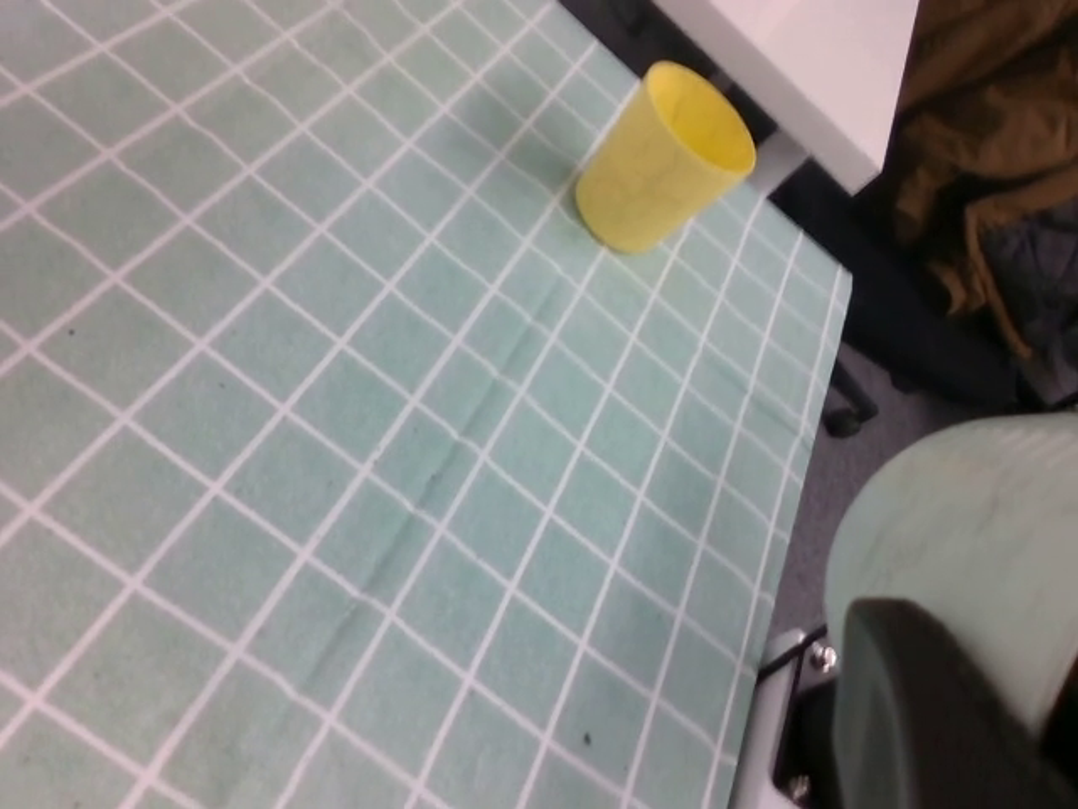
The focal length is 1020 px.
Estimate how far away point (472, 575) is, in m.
0.414
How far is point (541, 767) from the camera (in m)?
0.388
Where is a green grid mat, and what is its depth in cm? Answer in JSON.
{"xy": [304, 420], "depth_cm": 40.5}
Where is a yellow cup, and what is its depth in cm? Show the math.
Location: (661, 154)
Endpoints: (611, 248), (720, 92)
Size in the image = sqrt((720 - 611)^2 + (248 - 92)^2) = 190 px
Physical size: about 10.5 cm
Distance = focal length * physical size / size in the image = 1020 * 10.5 / 190 = 56.4 cm
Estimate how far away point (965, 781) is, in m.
0.077
